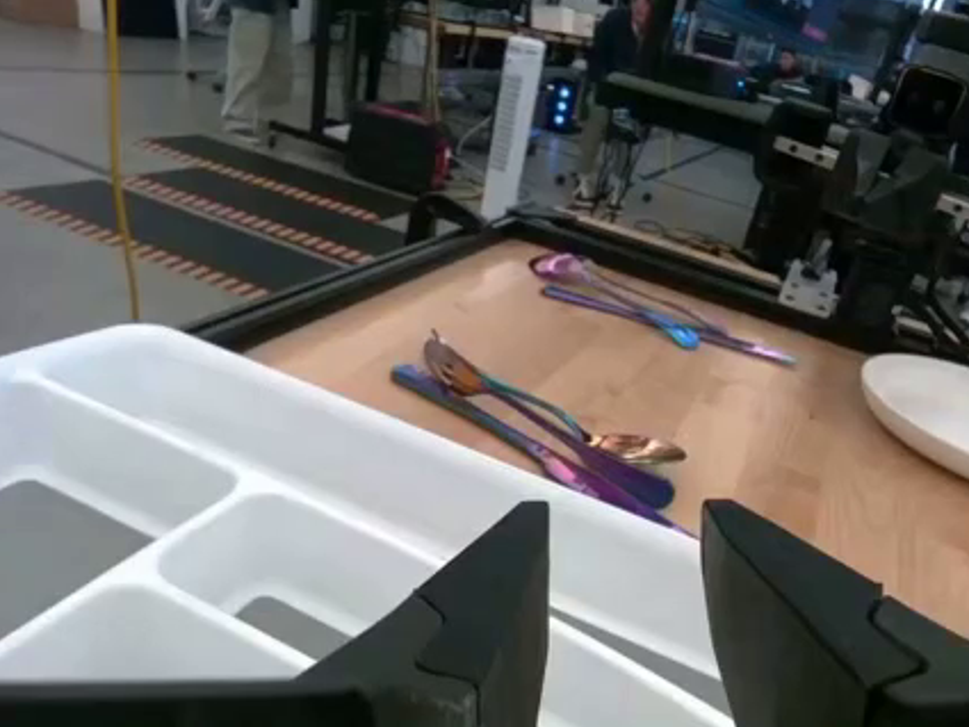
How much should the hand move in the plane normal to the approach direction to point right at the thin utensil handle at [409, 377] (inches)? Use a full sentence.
To center the thin utensil handle at [409, 377] on the tool axis, the gripper moves 4.3 in left and 3.2 in down.

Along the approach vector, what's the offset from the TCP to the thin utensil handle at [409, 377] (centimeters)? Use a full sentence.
The along-axis distance from the fingertips to the thin utensil handle at [409, 377] works out to 33.4 cm.

